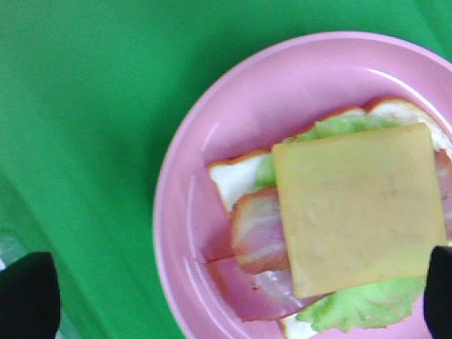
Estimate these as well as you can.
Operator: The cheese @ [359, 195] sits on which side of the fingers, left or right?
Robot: right
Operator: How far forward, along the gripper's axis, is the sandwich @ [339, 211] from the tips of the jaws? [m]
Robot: 0.118 meters
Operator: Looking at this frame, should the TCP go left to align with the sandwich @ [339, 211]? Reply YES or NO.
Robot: NO
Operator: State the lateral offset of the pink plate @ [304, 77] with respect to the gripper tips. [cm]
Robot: right: 3.7 centimeters
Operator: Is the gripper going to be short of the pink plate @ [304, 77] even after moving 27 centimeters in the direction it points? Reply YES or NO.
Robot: NO
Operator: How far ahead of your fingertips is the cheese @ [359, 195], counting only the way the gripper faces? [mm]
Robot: 121 millimeters
